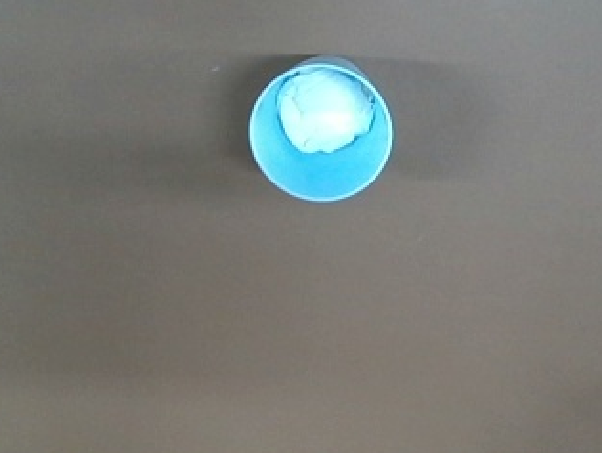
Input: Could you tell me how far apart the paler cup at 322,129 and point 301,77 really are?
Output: 3.4 cm
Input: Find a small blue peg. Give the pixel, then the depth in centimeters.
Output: Not visible
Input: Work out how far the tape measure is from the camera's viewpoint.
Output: No tape measure in this image
